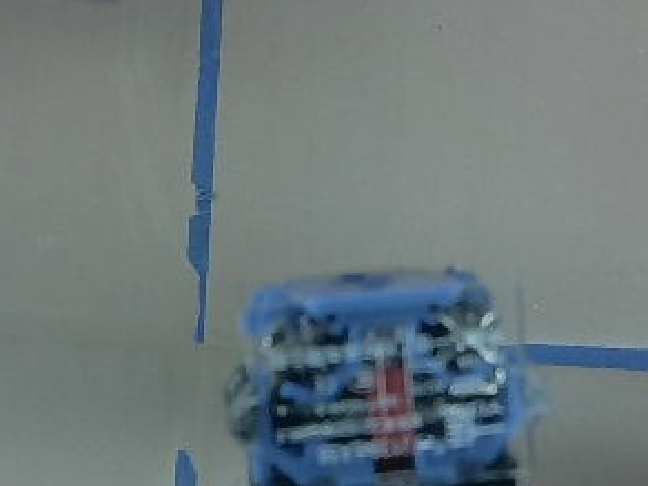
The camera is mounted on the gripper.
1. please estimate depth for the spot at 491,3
49.8 centimetres
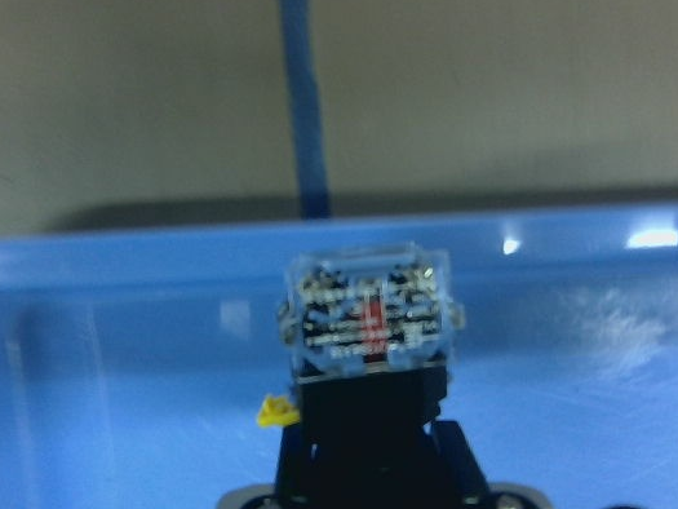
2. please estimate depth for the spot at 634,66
25.0 centimetres
